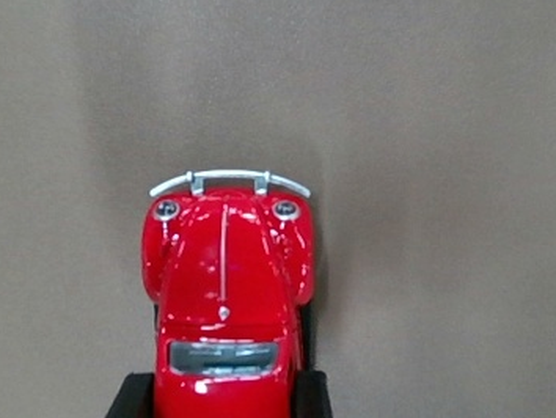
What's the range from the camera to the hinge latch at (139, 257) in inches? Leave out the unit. not in frame
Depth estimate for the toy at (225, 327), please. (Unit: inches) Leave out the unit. 5.7
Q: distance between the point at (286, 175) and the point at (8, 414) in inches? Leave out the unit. 4.4
